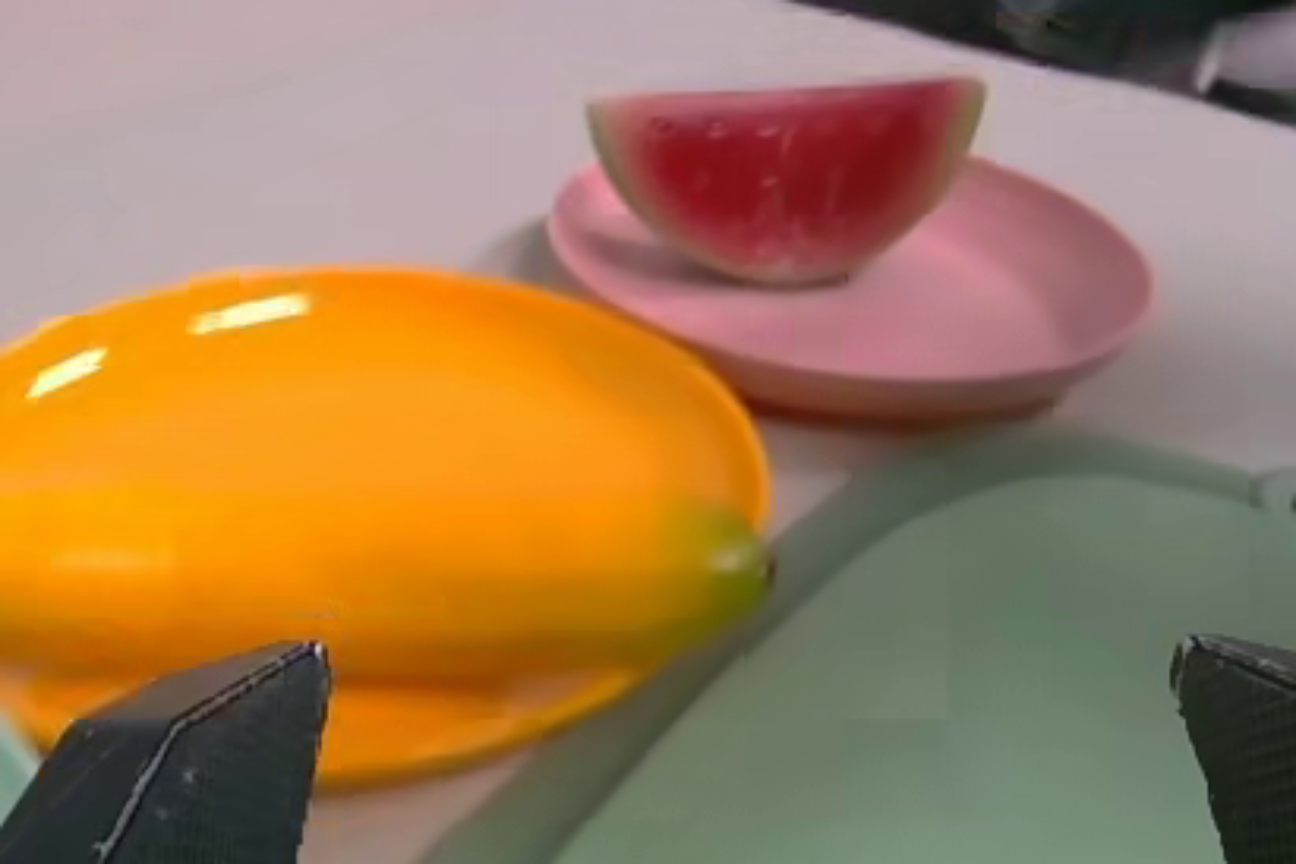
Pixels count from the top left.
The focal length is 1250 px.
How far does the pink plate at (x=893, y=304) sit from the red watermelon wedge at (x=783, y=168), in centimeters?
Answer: 5.9 cm
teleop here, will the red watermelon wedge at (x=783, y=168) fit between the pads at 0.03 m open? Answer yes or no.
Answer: no
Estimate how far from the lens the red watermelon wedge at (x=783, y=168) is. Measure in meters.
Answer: 0.378 m
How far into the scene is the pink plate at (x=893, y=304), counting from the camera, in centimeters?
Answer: 40.4 cm
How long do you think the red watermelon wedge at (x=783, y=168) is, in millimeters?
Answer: 107 mm
